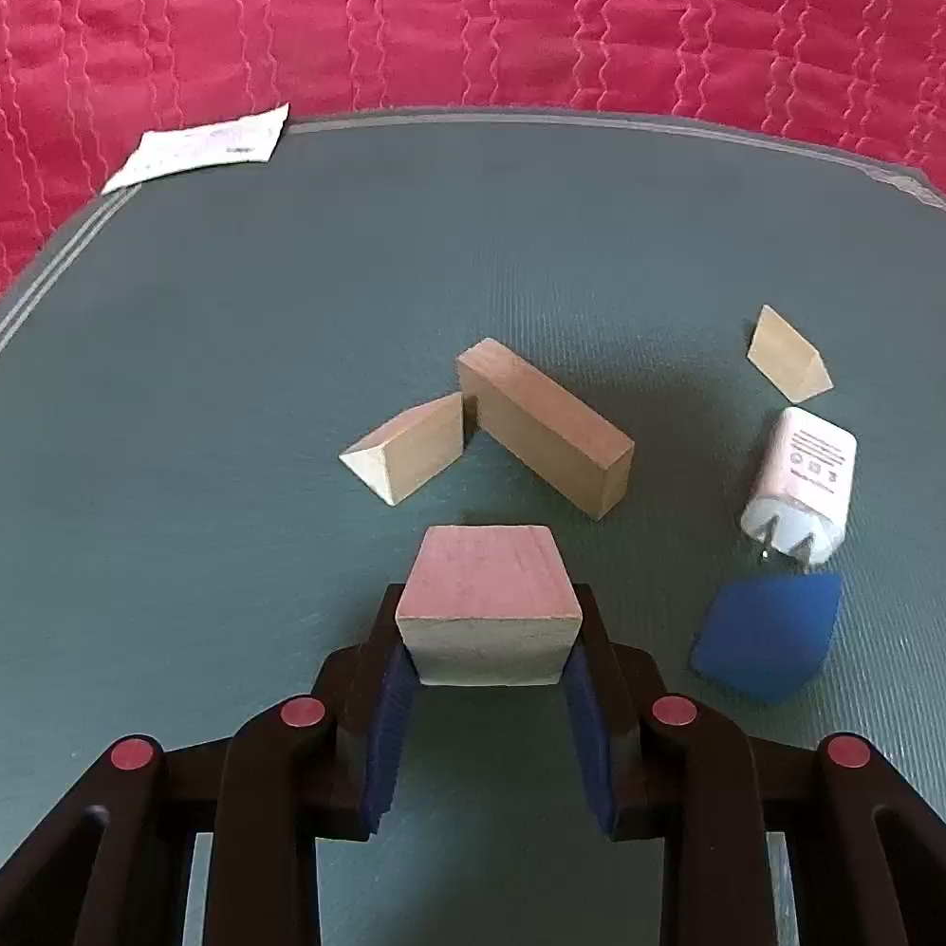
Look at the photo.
Question: Suppose the image is mirrored top-to-bottom; is the wooden block at pixel 488,602 then positioned lower in it than the long block at pixel 547,438?
Options: yes | no
Answer: no

Question: If the image were rotated by 180 degrees, would the long block at pixel 547,438 lie to the left or right of the white charger?
Options: right | left
Answer: right

Question: If the gripper were lined up over the white charger but meant to reach the wooden block at pixel 488,602, which way should it shift in the image, right or left?
Options: left | right
Answer: left

Question: A horizontal line sweeps down the photo from the top edge. Which of the wooden block at pixel 488,602 or the wedge does it touch first?
Options: the wooden block | the wedge
Answer: the wedge

Question: If a depth cutoff kept only the closer of the wedge and the wooden block at pixel 488,602, would the wedge be cut out?
Options: yes | no
Answer: yes

